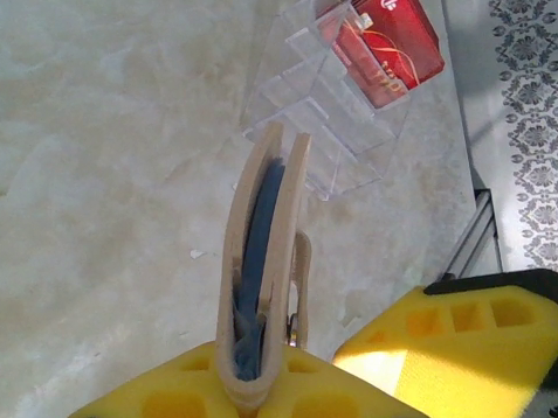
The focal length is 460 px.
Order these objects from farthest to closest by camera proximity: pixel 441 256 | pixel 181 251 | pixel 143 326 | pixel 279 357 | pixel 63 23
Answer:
pixel 441 256 → pixel 181 251 → pixel 143 326 → pixel 63 23 → pixel 279 357

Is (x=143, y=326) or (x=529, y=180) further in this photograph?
(x=529, y=180)

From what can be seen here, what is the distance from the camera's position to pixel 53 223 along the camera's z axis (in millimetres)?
189

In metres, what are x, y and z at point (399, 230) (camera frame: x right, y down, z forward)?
(0.118, 0.021, 0.464)

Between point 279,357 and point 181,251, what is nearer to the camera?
point 279,357

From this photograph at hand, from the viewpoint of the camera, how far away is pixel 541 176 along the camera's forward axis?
67.2 centimetres

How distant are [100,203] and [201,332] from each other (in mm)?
94

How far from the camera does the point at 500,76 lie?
646mm

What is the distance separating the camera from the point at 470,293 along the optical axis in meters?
0.142

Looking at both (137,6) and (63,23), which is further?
(137,6)

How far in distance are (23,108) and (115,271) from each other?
3.25 inches

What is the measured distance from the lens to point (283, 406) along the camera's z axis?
0.228 feet

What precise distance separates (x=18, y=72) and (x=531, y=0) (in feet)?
2.049

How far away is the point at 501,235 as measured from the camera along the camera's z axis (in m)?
0.736

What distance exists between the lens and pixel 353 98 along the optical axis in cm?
33.6

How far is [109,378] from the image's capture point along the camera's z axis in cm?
20.8

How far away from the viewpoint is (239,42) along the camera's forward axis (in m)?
0.284

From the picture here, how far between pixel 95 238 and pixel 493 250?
2.192 feet

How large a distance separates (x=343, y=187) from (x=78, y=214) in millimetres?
225

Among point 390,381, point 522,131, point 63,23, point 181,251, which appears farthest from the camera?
point 522,131

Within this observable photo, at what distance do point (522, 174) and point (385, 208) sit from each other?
1.158 ft

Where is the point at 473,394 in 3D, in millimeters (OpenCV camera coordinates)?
(56, 54, 138)

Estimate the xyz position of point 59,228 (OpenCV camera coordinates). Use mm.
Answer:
(-94, 8, 191)
